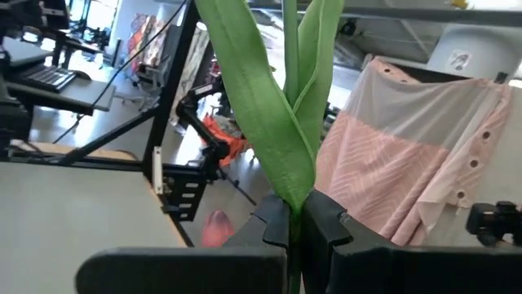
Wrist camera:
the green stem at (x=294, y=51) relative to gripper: 0.001 meters to the right, 0.056 meters up, 0.006 meters forward
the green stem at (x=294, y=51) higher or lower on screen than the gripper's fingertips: higher
